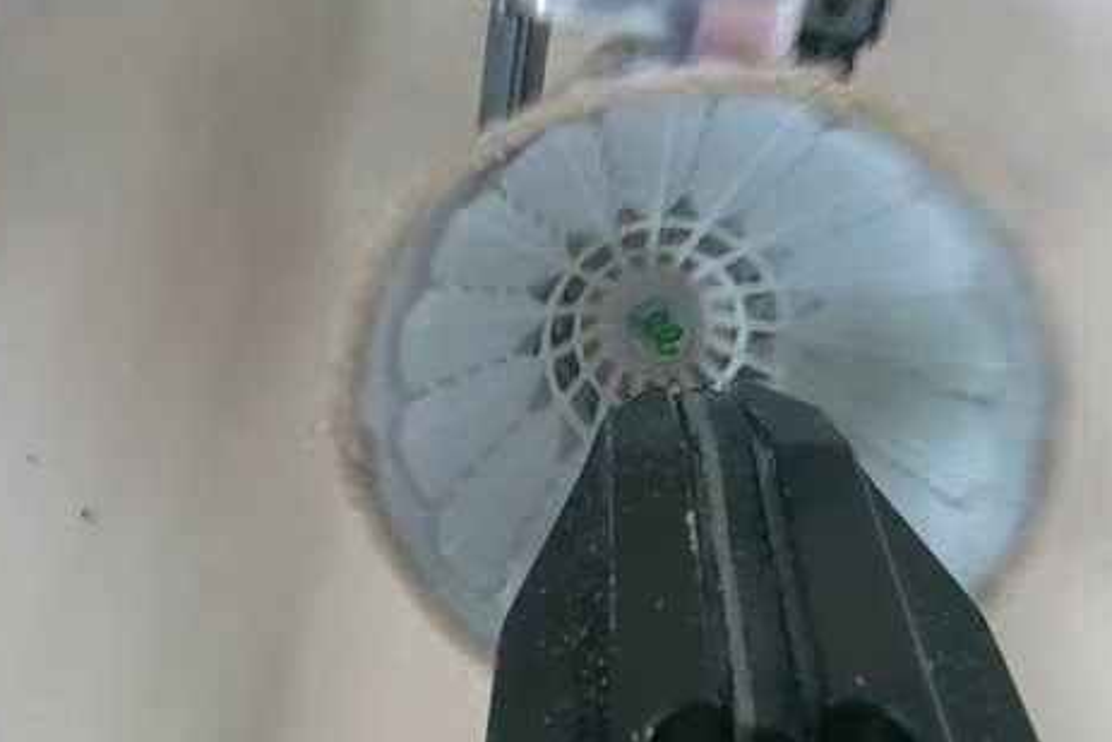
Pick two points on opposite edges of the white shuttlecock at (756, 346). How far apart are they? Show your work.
Physical size ≈ 7.8 cm
Opposite edges: (346, 391), (1036, 316)
Apparent size = √((1036 − 346)² + (391 − 316)²) = 694 px
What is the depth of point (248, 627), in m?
0.194
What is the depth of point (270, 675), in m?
0.191
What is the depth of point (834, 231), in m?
0.115
